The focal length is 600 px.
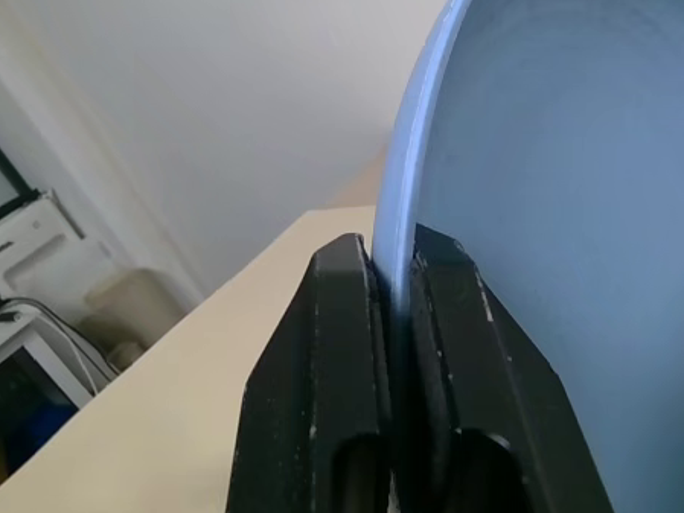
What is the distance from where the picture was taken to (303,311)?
2.91 inches

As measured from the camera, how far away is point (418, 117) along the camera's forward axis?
8.3cm

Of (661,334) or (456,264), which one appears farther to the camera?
(661,334)

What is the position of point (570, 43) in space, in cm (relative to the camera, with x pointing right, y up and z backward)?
(5.3, 5.0, -13.9)

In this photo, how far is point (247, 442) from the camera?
0.063m

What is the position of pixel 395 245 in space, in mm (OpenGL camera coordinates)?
(7, 1, -80)

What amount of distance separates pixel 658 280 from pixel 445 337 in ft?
0.407

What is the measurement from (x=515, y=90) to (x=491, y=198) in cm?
2.5

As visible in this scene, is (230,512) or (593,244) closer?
(230,512)

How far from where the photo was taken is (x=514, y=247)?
133 millimetres

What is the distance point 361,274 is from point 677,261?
13.3cm

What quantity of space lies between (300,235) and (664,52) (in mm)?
613

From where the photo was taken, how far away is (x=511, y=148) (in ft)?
0.432

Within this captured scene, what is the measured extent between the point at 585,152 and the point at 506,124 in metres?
0.031

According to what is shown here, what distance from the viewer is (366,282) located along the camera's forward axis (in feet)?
0.246

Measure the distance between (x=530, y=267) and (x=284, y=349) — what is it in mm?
83

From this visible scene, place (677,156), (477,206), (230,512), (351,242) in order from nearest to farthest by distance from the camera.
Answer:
(230,512) < (351,242) < (477,206) < (677,156)

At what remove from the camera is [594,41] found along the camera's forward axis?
5.68 inches

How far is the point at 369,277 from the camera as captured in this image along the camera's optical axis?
77 millimetres

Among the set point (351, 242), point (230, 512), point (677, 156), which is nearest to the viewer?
point (230, 512)

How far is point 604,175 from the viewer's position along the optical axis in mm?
154

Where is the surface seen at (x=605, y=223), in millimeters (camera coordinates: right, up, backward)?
(67, 9, -154)

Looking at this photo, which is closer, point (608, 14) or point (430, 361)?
point (430, 361)
